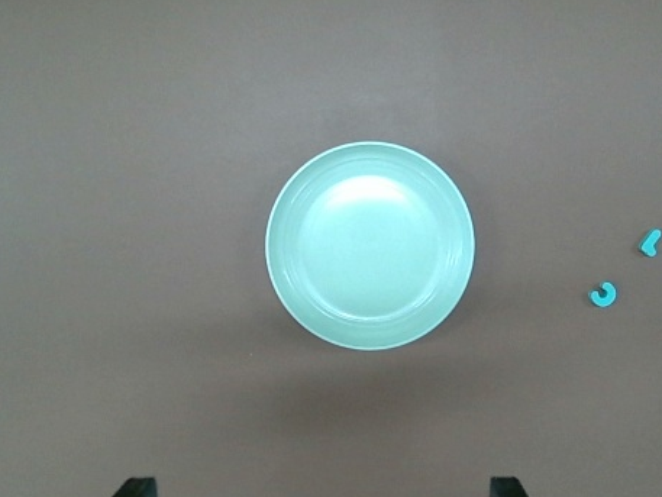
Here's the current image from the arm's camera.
i need the depth for the empty green plate at (371, 247)
Options: 33.4 centimetres | 54.7 centimetres | 12.4 centimetres | 20.3 centimetres
Answer: 54.7 centimetres
distance camera the spot at pixel (35, 99)
Options: 55.5 centimetres | 36.1 centimetres
Answer: 55.5 centimetres
how far apart the spot at pixel (35, 99) and the empty green plate at (371, 247)
Options: 35.0 centimetres | 16.8 centimetres
Answer: 35.0 centimetres
Please report the distance between the lens and the spot at pixel (548, 191).
Options: 24.3 centimetres | 54.4 centimetres | 36.4 centimetres
Answer: 54.4 centimetres
What's the distance to the spot at pixel (526, 409) from the camera position?
Options: 320.3 centimetres | 100.3 centimetres | 56.1 centimetres | 179.2 centimetres
Answer: 56.1 centimetres
Please tell me the depth of the spot at pixel (45, 13) as seen from the camera.
Options: 102.2 centimetres | 54.8 centimetres
Answer: 54.8 centimetres
How far away does the spot at pixel (600, 35) sit from the point where this was shot?
Options: 53.0 centimetres | 88.1 centimetres | 19.2 centimetres | 31.9 centimetres
Answer: 53.0 centimetres
How far away does the spot at pixel (278, 34) sit from the point where this was shot?
Options: 54.1 centimetres | 408.4 centimetres | 106.1 centimetres | 208.2 centimetres
Answer: 54.1 centimetres
